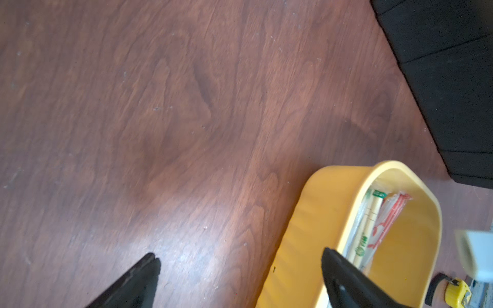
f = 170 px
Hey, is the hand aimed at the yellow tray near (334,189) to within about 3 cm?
no
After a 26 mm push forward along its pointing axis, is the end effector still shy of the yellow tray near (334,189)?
yes
